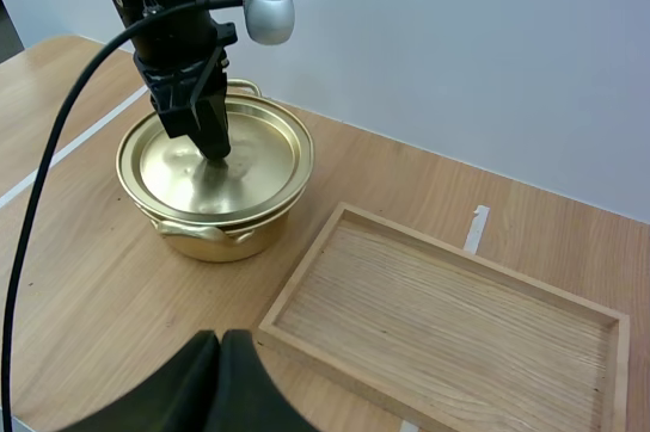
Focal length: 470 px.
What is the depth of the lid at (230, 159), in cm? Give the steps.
Actual size ~ 17.4 cm
Opposite edges: (124, 187), (311, 139)
Size in pixels = sqrt((311 - 124)**2 + (187 - 139)**2) = 193 px
Distance from the camera = focal length * actual size / size in pixels = 470 * 17.4 / 193 = 42.4 cm
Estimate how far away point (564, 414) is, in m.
0.338
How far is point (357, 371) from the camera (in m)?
0.343
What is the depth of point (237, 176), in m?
0.403
